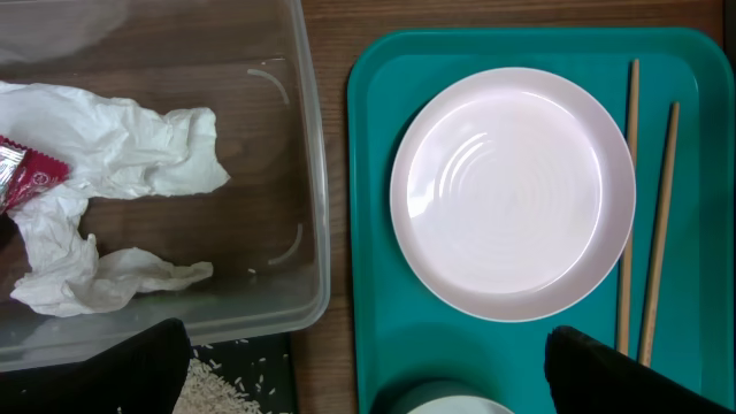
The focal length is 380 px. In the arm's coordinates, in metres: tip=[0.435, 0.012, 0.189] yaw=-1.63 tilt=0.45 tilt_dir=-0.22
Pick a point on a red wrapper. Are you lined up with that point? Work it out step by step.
Red wrapper: at (25, 173)
Going straight down, the gripper lands at: (347, 248)
Offset right in the image ≈ -0.196 m
Offset up in the image ≈ 0.050 m
Image right, in the arm's axes = (cos(yaw), sin(yaw)) = (cos(-1.63), sin(-1.63)) = (-0.059, -0.998)
Image up, in the arm's axes = (-sin(yaw), cos(yaw)) = (0.998, -0.059)
Move = offset right × image right + offset up × image up = -0.196 × (-0.059, -0.998) + 0.050 × (0.998, -0.059) = (0.061, 0.193) m
New position = tip + move = (0.435, 0.012) + (0.061, 0.193) = (0.496, 0.205) m
Length of the move = √(0.061² + 0.193²) = 0.202 m
Lined up (within 0.02 m)? 0.202 ≥ 0.02, so no
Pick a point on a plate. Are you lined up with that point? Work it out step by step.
Plate: at (512, 190)
Going straight down, the gripper lands at: (347, 248)
Offset right in the image ≈ 0.127 m
Offset up in the image ≈ 0.047 m
Image right, in the arm's axes = (cos(yaw), sin(yaw)) = (cos(-1.63), sin(-1.63)) = (-0.059, -0.998)
Image up, in the arm's axes = (-sin(yaw), cos(yaw)) = (0.998, -0.059)
Move = offset right × image right + offset up × image up = 0.127 × (-0.059, -0.998) + 0.047 × (0.998, -0.059) = (0.039, -0.130) m
New position = tip + move = (0.435, 0.012) + (0.039, -0.130) = (0.474, -0.118) m
Length of the move = √(0.039² + (-0.130)²) = 0.136 m
Lined up (within 0.02 m)? 0.136 ≥ 0.02, so no
